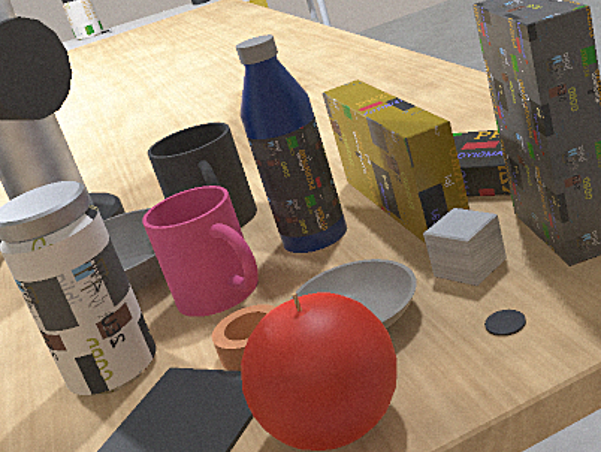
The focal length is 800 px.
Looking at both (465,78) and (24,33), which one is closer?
(24,33)

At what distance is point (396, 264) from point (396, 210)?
0.10 meters

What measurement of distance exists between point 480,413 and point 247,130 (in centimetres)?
29.4

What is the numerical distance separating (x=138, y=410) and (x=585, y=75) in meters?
0.35

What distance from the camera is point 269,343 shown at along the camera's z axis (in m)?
0.41

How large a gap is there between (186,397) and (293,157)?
19.9 cm

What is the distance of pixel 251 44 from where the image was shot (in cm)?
59.7

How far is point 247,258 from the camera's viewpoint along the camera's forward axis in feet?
1.84

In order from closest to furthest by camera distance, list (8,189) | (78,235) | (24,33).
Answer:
(78,235) < (24,33) < (8,189)

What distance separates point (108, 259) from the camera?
1.735 ft

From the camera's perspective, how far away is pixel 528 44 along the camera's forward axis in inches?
18.11

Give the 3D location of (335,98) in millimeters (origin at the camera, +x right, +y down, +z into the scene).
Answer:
(30, -111, 689)

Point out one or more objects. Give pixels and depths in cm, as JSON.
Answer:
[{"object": "mug", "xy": [202, 250], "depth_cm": 58.5}, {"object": "coin", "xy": [506, 322], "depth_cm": 48.6}, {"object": "box", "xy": [396, 154], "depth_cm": 58.7}, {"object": "bottle", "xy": [287, 150], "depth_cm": 61.2}]

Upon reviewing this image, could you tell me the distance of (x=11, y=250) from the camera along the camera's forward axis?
506mm

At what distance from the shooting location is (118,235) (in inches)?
29.25

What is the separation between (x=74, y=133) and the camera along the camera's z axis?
1217 mm

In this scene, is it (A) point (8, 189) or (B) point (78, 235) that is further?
(A) point (8, 189)

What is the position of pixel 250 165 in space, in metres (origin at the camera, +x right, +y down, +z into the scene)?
(-0.054, -0.066, 0.875)
